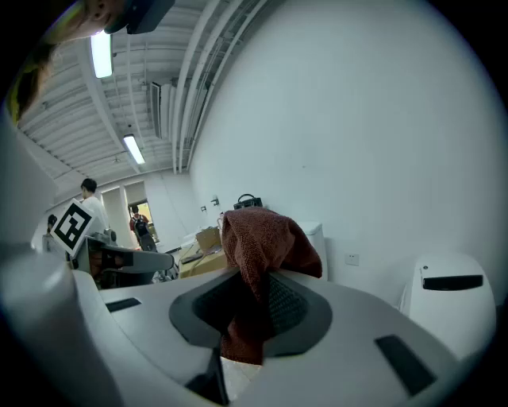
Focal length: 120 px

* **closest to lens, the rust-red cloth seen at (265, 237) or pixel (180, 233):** rust-red cloth seen at (265, 237)
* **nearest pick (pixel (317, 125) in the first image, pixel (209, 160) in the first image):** pixel (317, 125) in the first image
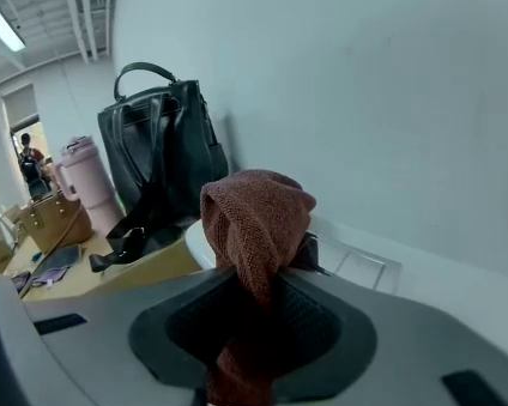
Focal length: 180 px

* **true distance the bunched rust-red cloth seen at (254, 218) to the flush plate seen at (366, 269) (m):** 0.1
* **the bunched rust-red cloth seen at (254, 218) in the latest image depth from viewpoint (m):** 0.1
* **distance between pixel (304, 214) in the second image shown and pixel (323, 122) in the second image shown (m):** 0.2
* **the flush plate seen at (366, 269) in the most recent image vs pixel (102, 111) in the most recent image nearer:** flush plate seen at (366, 269) in the most recent image
